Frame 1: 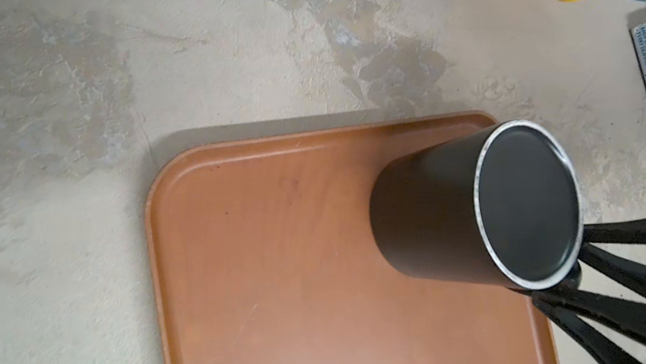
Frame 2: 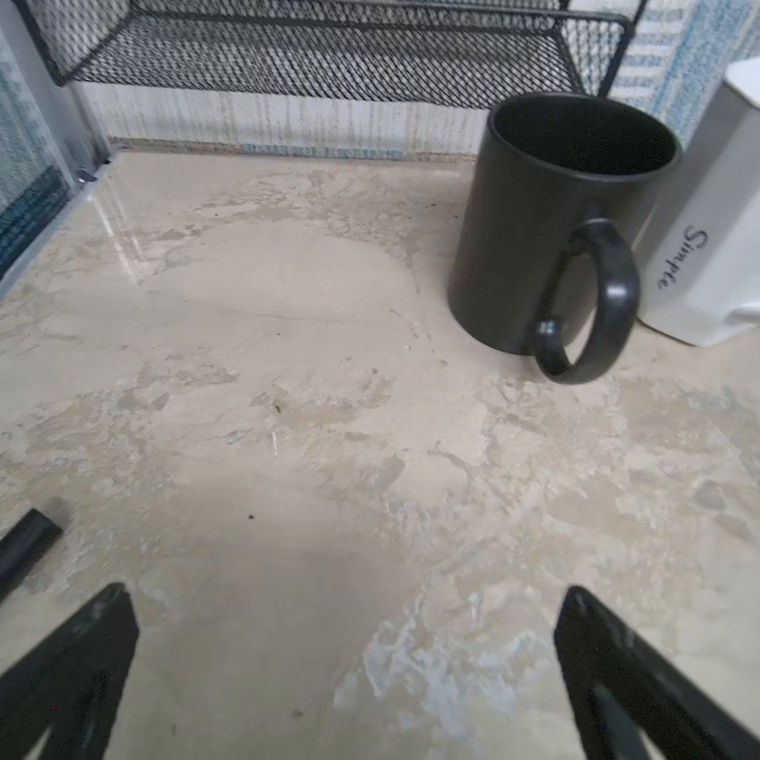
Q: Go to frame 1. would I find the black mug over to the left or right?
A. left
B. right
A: B. right
